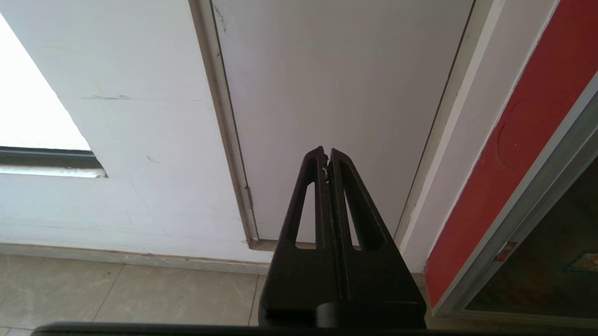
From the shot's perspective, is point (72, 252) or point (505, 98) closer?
point (505, 98)

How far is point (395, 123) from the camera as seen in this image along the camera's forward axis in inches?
29.89

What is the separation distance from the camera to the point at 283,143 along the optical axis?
0.834 metres

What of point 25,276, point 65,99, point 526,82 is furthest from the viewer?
point 25,276

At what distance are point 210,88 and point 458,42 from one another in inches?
21.33

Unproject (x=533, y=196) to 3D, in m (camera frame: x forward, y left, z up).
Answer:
(0.590, -0.455, -0.050)

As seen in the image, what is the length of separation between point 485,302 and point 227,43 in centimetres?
100.7

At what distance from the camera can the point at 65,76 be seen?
2.363 ft

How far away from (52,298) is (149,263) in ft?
1.221

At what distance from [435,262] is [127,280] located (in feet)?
3.877

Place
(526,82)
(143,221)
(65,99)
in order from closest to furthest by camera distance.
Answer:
(526,82), (65,99), (143,221)

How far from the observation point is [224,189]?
935 mm

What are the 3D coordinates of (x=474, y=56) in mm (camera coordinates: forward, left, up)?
(622, -359, 235)

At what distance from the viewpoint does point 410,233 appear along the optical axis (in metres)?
0.996

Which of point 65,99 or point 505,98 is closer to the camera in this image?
point 505,98

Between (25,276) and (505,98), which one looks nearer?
(505,98)

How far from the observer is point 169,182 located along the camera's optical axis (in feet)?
3.075

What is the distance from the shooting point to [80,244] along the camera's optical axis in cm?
125.3

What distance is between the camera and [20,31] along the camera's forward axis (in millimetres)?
656

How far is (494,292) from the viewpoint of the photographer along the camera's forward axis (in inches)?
33.81

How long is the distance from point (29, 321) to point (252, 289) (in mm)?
830

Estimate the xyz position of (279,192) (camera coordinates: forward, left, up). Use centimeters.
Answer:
(96.8, 6.2, -6.7)

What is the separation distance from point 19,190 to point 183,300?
683 mm
